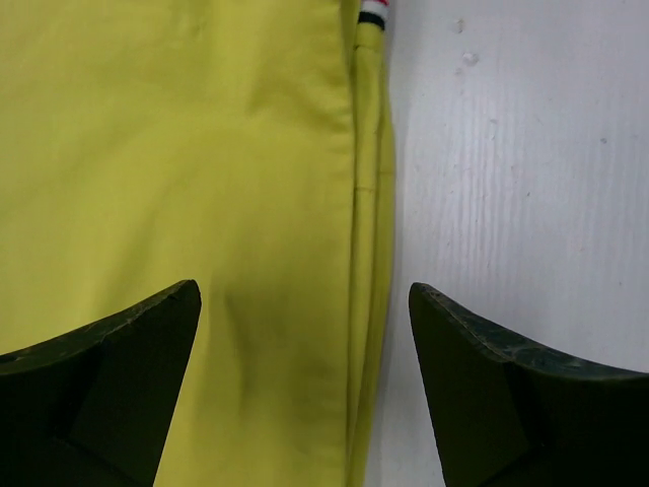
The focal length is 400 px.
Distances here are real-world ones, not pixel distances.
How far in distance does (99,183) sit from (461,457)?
0.560ft

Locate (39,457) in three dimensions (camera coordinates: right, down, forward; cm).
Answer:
(-4.9, 3.7, 6.9)

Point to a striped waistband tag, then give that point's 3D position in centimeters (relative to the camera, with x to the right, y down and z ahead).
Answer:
(373, 17), at (2.3, -9.2, 15.8)

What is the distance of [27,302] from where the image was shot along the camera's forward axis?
0.180 metres

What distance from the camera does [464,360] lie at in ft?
0.306

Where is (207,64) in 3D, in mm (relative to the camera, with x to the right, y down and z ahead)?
(-46, -77, 166)

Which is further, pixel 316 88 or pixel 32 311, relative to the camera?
pixel 32 311

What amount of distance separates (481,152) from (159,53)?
146 millimetres

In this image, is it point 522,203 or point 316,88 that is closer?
point 316,88

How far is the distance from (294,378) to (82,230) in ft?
0.372

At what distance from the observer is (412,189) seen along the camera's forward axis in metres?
0.184

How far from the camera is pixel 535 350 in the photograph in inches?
3.29

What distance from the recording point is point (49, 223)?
0.176 meters

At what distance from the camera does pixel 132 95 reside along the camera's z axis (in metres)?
0.169

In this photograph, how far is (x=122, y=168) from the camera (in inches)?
6.76

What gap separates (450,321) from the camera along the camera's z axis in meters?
0.103

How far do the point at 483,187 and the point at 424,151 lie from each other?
0.031 metres
